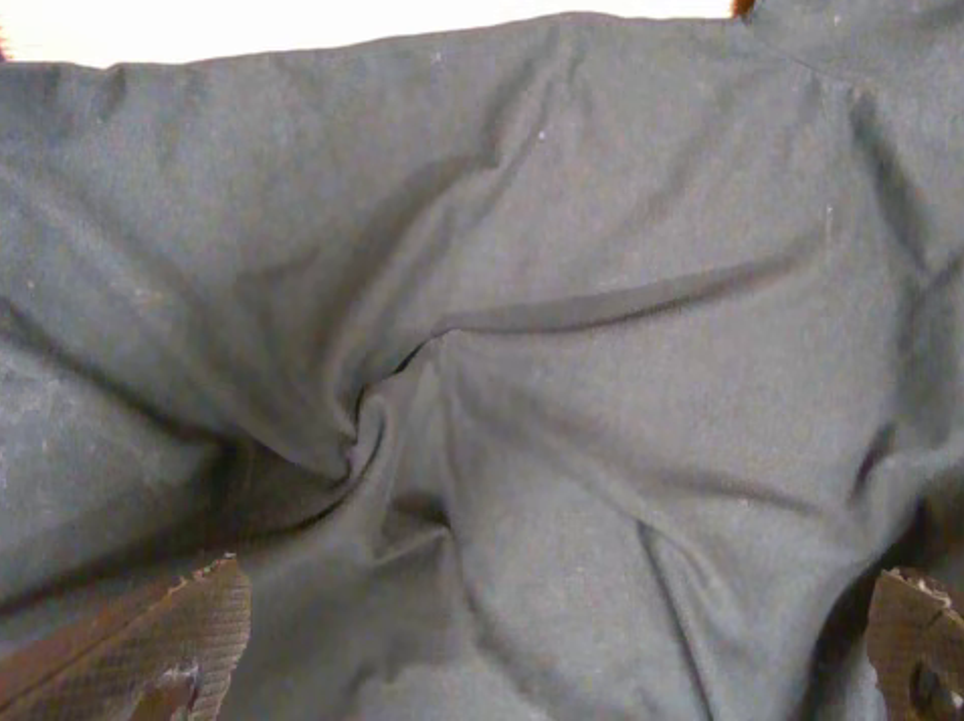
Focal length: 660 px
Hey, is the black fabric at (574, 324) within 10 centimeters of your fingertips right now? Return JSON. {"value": false}
